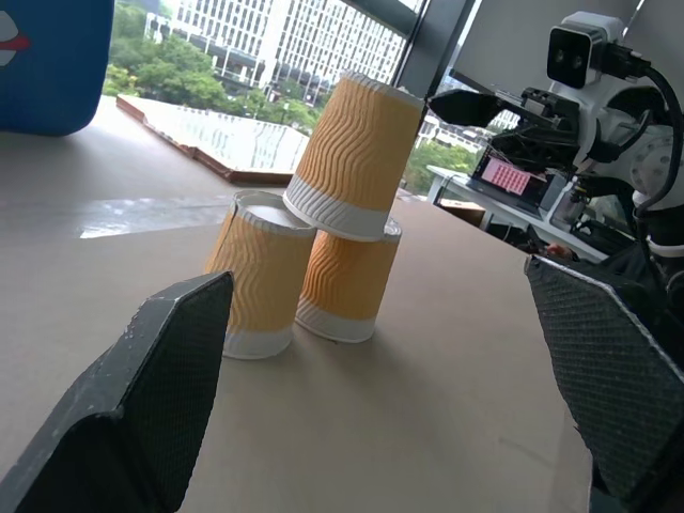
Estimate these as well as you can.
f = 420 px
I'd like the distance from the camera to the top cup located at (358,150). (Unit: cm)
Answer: Around 24.5 centimetres
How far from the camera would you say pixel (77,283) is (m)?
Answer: Around 0.254 metres
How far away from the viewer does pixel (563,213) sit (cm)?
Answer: Around 137.0 centimetres
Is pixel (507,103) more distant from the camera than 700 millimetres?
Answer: No
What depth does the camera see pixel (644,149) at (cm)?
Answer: Around 36.7 centimetres
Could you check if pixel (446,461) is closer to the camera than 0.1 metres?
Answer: No
